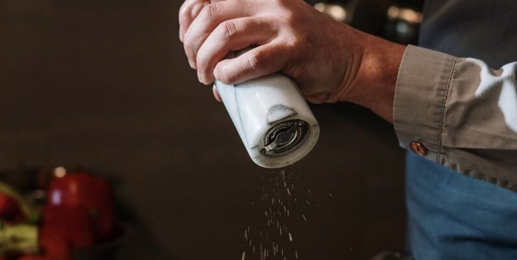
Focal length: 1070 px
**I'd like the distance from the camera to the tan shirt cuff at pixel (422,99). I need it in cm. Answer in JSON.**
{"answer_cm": 84.2}

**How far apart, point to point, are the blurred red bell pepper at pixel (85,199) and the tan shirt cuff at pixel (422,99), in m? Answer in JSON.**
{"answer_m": 0.626}

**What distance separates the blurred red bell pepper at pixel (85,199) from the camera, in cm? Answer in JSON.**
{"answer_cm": 135.1}

